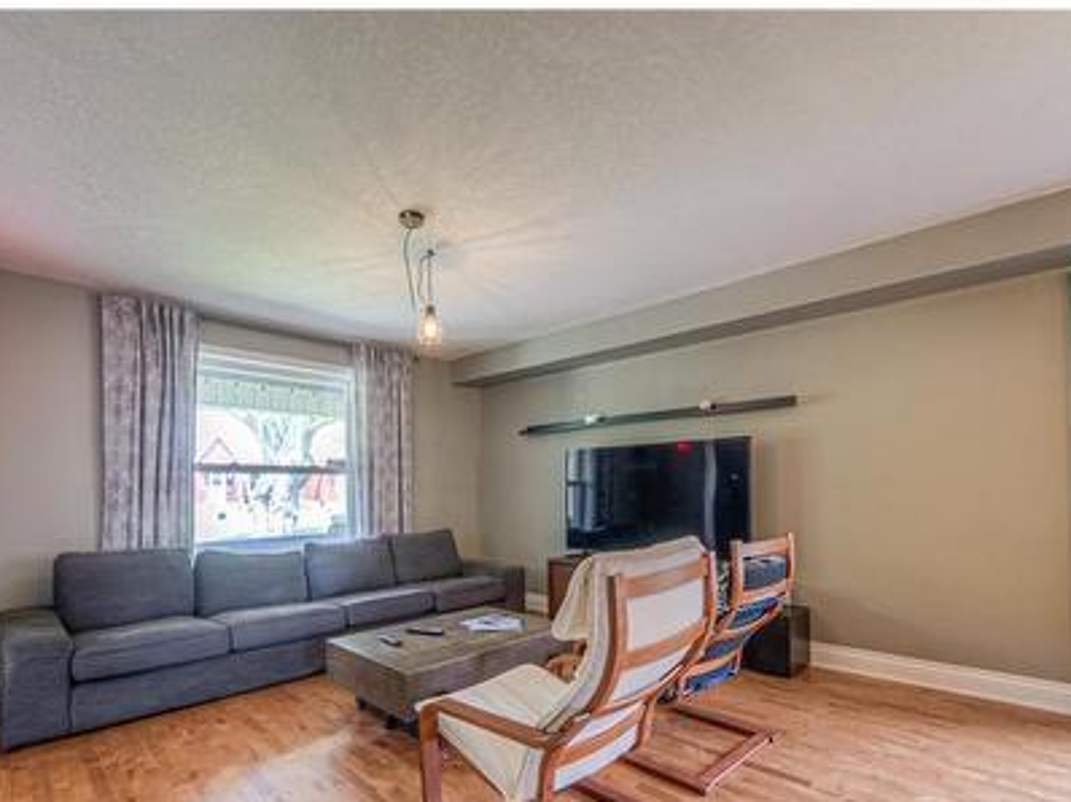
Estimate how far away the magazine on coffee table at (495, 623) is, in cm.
319.7
